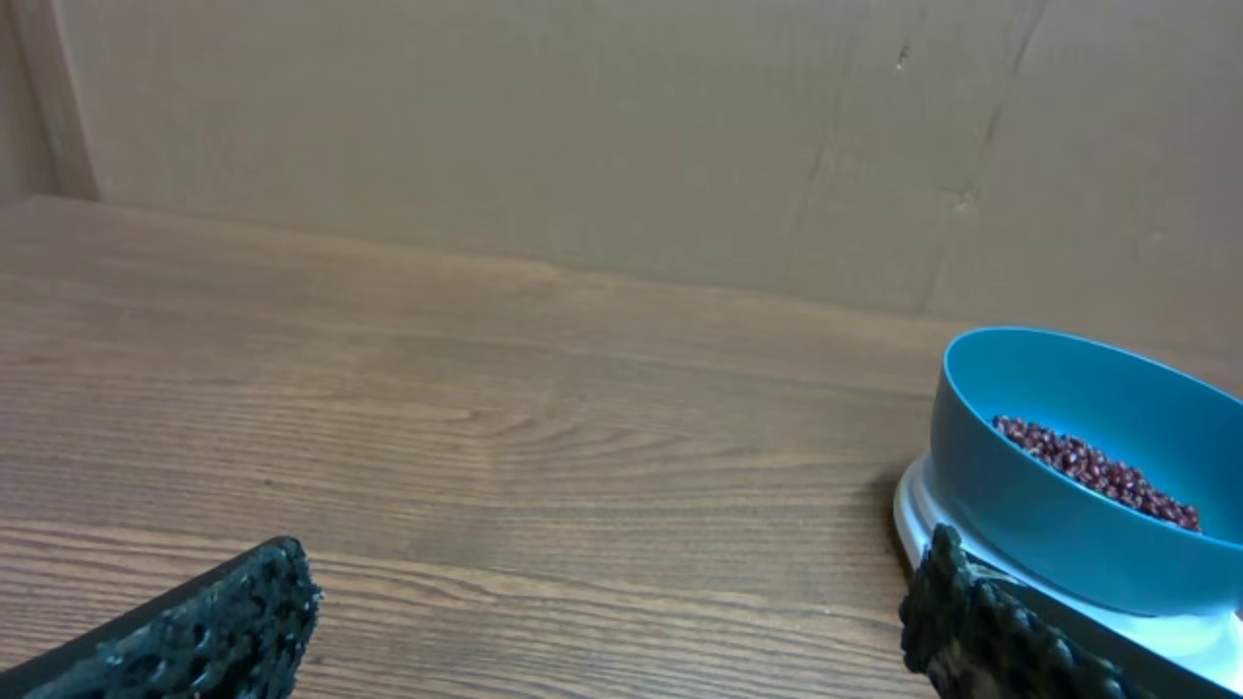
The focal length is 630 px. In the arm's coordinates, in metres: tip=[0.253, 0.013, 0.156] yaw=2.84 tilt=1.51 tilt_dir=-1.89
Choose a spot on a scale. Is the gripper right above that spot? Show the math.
Scale: pixel (1197, 641)
Spot straight below the gripper: below the image
Gap right in the image ≈ 0.277 m
Gap up in the image ≈ 0.110 m
Image right, in the arm's axes = (cos(yaw), sin(yaw)) = (cos(2.84), sin(2.84)) = (-0.955, 0.297)
Image up, in the arm's axes = (-sin(yaw), cos(yaw)) = (-0.297, -0.955)
Move = gap right · image right + gap up · image up = 0.277 · (-0.955, 0.297) + 0.110 · (-0.297, -0.955) = (-0.297, -0.023) m
Target = tip + move = (0.253, 0.013) + (-0.297, -0.023) = (-0.044, -0.010) m
Distance to move = √((-0.297)² + (-0.023)²) = 0.298 m
Lined up (within 0.02 m)? 0.298 ≥ 0.02, so no
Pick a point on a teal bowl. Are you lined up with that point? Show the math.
Teal bowl: pixel (1141, 565)
Spot straight below the gripper: below the image
Gap right in the image ≈ 0.220 m
Gap up in the image ≈ 0.105 m
Image right, in the arm's axes = (cos(yaw), sin(yaw)) = (cos(2.84), sin(2.84)) = (-0.955, 0.297)
Image up, in the arm's axes = (-sin(yaw), cos(yaw)) = (-0.297, -0.955)
Move = gap right · image right + gap up · image up = 0.220 · (-0.955, 0.297) + 0.105 · (-0.297, -0.955) = (-0.241, -0.035) m
Target = tip + move = (0.253, 0.013) + (-0.241, -0.035) = (0.012, -0.022) m
Distance to move = √((-0.241)² + (-0.035)²) = 0.244 m
Lined up (within 0.02 m)? 0.244 ≥ 0.02, so no
